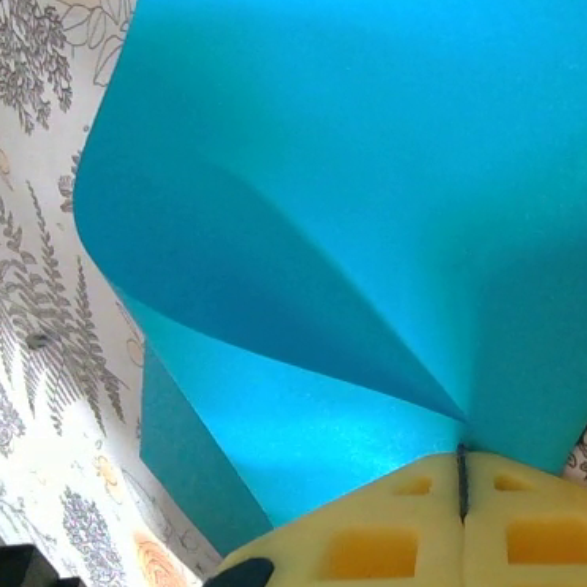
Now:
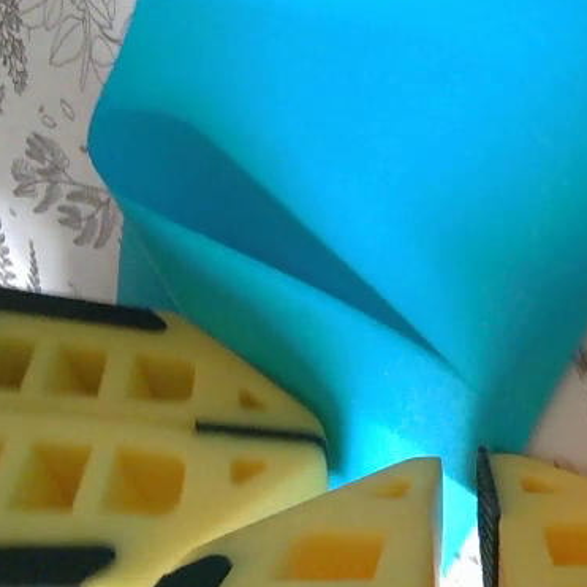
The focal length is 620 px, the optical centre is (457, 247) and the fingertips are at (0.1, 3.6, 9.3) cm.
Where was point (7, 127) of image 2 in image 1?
[53, 142]
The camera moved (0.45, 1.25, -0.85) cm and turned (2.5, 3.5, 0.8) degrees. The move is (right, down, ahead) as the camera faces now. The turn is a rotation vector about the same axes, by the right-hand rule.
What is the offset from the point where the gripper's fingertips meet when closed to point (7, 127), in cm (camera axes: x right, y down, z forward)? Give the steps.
Same point in image 1: (53, 142)
Lens distortion: small
Corrected for the turn = (53, 142) rotated by (-2.5, -3.5, -0.8) degrees = (-2, 172)
Parallax in y = 172 − 127 = 45 px
Pixels from centre = 172 − 247 = -75 px
Depth = (focal length × move down − pixels from centre × move ahead) / parallax = (620 × 1.25 − (-75) × (-0.85)) / 45 = (775 − 63.75) / 45 = 711.25 / 45 = 15.8 cm
Right of the camera ≈ -11.7 cm
Down from the camera ≈ -3.1 cm
From the fingertips = (right, down, depth) − fingertips = (-11.7, -3.1, 15.8) − (0.1, 3.6, 9.3) = (-11.8, -6.7, 6.5) cm
Would the fingertips close on that exact spot? no
